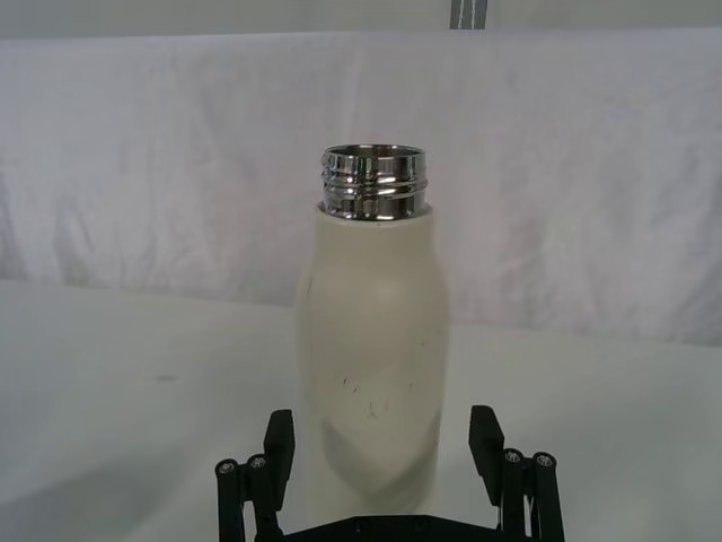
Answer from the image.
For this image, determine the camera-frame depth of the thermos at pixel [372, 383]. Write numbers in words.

seventeen centimetres

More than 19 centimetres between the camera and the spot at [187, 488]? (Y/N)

Y

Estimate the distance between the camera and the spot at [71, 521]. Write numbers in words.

twenty-seven centimetres

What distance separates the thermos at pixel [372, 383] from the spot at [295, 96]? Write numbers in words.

forty-three centimetres

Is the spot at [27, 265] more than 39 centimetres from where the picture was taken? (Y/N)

Y

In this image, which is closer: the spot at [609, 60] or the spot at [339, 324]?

the spot at [339, 324]

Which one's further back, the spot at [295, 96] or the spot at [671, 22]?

the spot at [671, 22]

